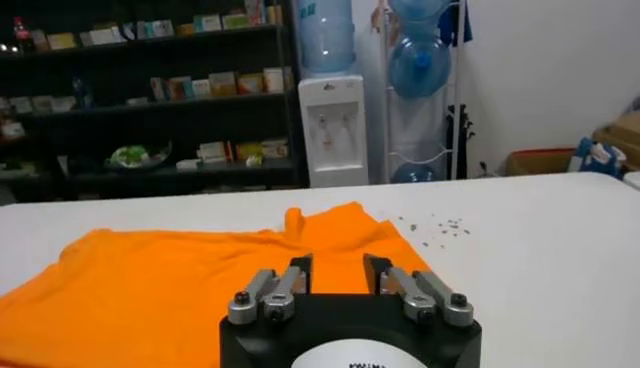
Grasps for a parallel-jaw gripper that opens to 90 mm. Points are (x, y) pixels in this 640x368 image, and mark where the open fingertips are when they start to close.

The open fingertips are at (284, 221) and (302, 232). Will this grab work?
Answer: No

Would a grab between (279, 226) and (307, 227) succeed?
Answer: Yes

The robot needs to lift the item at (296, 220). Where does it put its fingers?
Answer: [[278, 226], [308, 227]]

